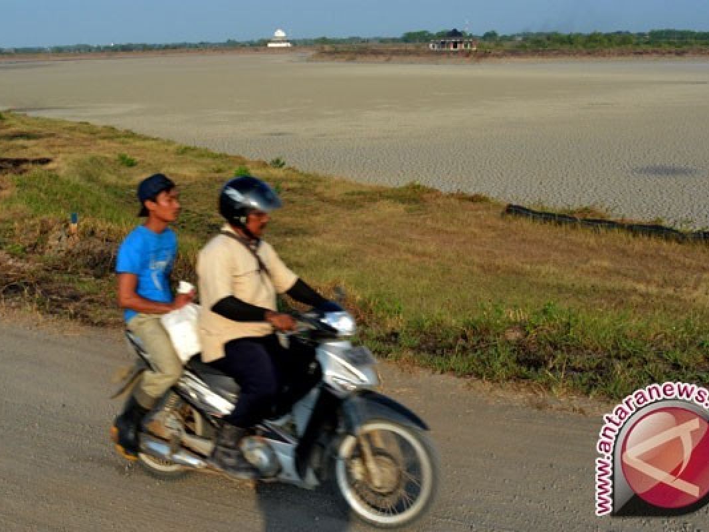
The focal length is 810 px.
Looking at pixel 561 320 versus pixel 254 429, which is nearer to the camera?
pixel 254 429

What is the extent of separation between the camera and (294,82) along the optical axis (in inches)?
2536

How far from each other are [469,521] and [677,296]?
5.69 m

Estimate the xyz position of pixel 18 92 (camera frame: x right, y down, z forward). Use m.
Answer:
(-23.89, -12.32, 57.67)

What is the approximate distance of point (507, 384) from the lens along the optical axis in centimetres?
524

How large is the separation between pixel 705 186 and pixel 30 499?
675 inches

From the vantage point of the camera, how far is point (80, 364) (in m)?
5.73

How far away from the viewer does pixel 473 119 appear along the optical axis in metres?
34.5

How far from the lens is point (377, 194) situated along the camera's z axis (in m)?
15.9

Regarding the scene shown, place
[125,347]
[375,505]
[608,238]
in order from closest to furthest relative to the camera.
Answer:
[375,505], [125,347], [608,238]

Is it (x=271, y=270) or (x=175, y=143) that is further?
(x=175, y=143)

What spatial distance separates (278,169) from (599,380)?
14.9 meters

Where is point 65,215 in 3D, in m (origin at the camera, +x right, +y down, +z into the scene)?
(-3.88, -0.68, 10.87)

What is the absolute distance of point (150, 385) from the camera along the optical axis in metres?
3.92

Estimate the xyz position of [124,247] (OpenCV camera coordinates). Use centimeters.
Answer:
(-112, -9, 394)

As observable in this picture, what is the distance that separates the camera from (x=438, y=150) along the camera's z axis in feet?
81.9

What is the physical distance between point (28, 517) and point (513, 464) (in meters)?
2.43

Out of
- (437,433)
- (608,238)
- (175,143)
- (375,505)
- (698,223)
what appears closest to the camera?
(375,505)

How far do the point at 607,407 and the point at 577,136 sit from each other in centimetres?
2423

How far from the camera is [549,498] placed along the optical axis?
3952 millimetres

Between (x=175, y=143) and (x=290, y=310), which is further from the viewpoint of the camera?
(x=175, y=143)

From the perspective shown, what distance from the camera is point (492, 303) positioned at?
7561mm

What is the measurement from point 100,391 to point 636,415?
130 inches
